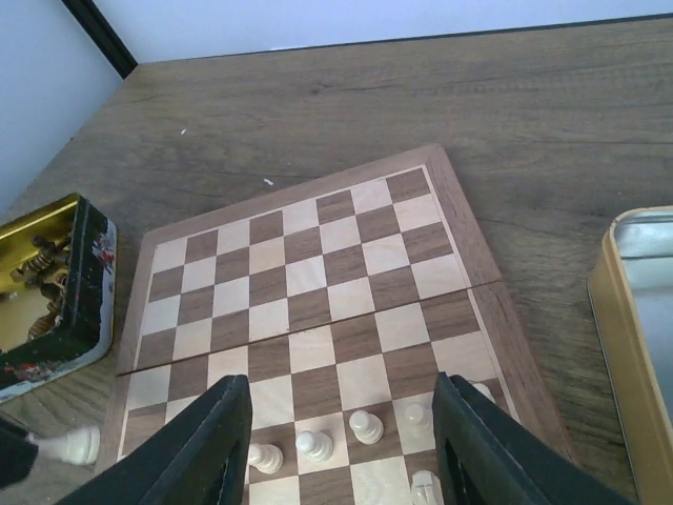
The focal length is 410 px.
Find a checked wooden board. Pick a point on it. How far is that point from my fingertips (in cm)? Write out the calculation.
Where the fingertips would meet: at (341, 400), depth ≈ 9.5 cm
Checked wooden board: at (340, 288), depth ≈ 29.3 cm
Ahead = object depth - fingertip depth = 29.3 - 9.5 = 19.8 cm
Right of the fingertips ≈ 0.2 cm
Down from the fingertips ≈ -0.8 cm
Straight-line distance = sqrt(ahead^2 + right^2 + down^2) = sqrt(19.8^2 + 0.2^2 + (-0.8)^2) = 19.8 cm
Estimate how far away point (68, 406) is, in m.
0.335
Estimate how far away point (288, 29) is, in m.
0.576
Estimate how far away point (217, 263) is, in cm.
34.2
